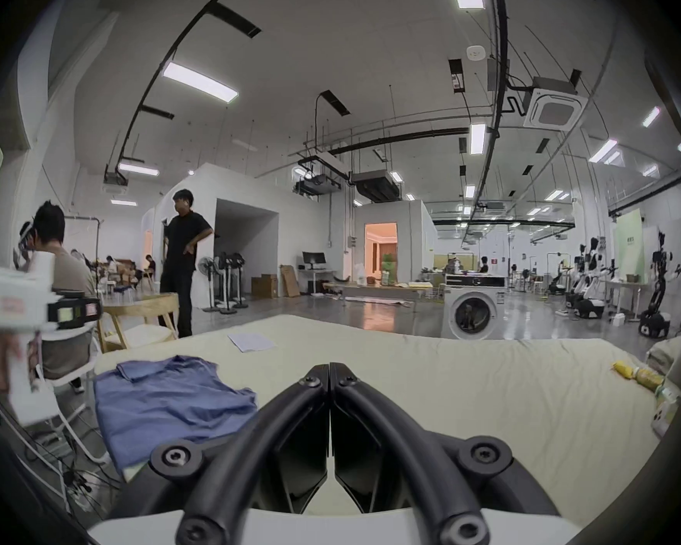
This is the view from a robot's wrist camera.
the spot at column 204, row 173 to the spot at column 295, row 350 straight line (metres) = 4.69
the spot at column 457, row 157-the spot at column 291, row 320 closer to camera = spot at column 291, row 320
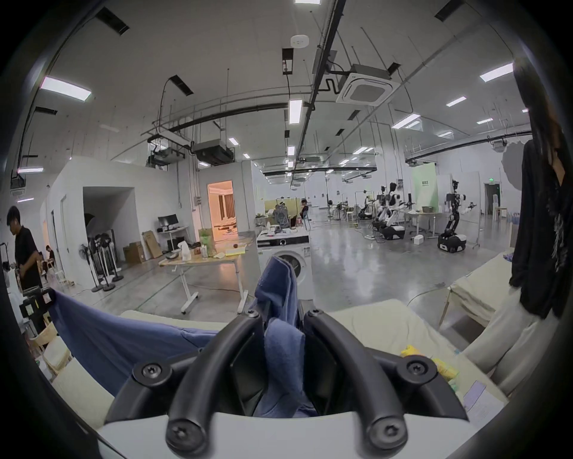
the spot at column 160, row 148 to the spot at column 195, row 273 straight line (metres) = 4.45
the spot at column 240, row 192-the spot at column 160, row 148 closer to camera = spot at column 160, row 148
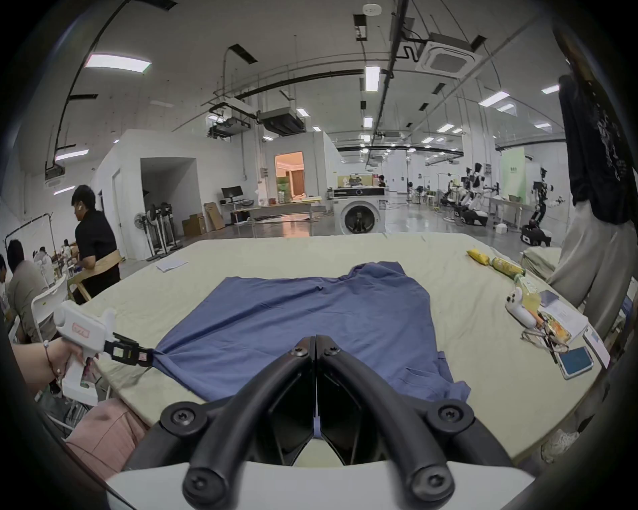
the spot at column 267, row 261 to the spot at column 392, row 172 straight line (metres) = 7.96
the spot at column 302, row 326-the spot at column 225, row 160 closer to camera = spot at column 302, row 326
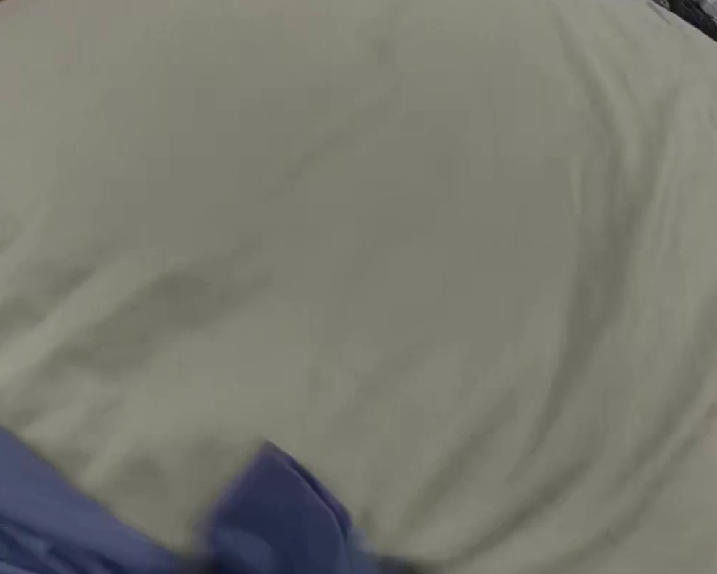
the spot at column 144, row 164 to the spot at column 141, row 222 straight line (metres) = 0.04
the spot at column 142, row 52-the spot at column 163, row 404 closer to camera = spot at column 163, row 404
